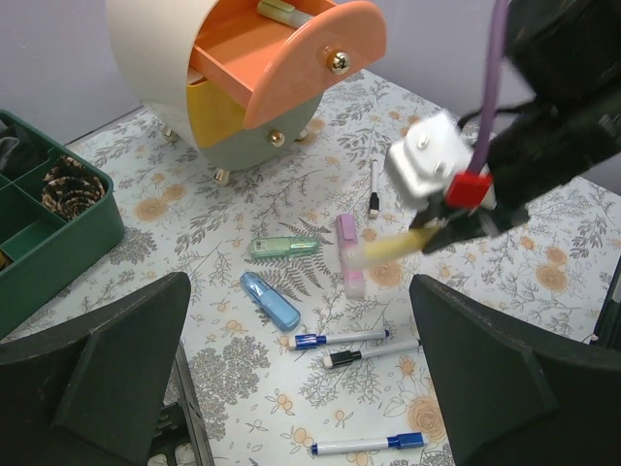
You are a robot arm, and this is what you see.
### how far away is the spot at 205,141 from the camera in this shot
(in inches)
17.2

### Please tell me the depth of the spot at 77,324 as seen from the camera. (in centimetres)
9.1

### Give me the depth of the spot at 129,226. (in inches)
19.1

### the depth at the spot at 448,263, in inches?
19.2

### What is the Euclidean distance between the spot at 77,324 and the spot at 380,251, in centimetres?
31.6

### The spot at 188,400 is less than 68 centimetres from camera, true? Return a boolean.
true

